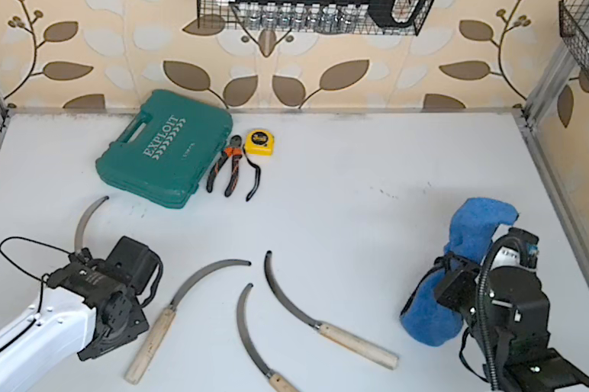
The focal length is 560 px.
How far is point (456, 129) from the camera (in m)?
1.216
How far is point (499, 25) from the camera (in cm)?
109.6
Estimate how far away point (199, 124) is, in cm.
115.0
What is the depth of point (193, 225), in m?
1.059
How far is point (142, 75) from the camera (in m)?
1.193
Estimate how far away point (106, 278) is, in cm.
63.3
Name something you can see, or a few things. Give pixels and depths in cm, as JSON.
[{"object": "yellow black tape measure", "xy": [260, 142], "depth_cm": 115.5}, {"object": "green plastic tool case", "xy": [170, 151], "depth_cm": 109.3}, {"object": "black red handled pliers", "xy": [234, 152], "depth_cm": 114.4}]
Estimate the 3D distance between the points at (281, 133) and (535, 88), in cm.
55.2
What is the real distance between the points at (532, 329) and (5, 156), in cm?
99.3
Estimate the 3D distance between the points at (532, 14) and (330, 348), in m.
0.737
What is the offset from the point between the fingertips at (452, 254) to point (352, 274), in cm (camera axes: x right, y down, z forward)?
-13.1, 5.0, 10.1
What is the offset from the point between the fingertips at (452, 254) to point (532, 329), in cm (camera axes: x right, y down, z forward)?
0.4, 5.1, -22.3
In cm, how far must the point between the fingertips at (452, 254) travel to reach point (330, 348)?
24.0
